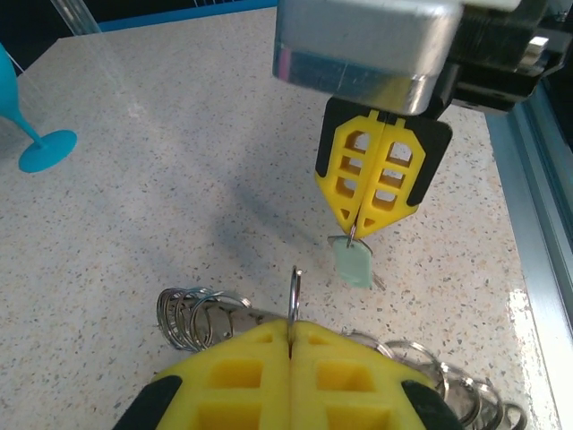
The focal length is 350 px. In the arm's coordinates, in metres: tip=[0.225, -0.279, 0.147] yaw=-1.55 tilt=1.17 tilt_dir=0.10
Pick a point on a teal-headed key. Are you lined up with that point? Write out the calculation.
Teal-headed key: pixel (355, 266)
Where the gripper would land if it went straight down: (340, 425)
Gap right in the image ≈ 0.020 m
Gap up in the image ≈ 0.069 m
Image right, in the arm's axes = (cos(yaw), sin(yaw)) = (cos(-1.55), sin(-1.55)) = (0.021, -1.000)
Image up, in the arm's axes = (-sin(yaw), cos(yaw)) = (1.000, 0.021)
Move = gap right × image right + gap up × image up = 0.020 × (0.021, -1.000) + 0.069 × (1.000, 0.021) = (0.069, -0.019) m
Target = tip + move = (0.225, -0.279) + (0.069, -0.019) = (0.294, -0.298) m
Length of the move = √(0.069² + (-0.019)²) = 0.072 m
Lined up (within 0.02 m)? 0.072 ≥ 0.02, so no
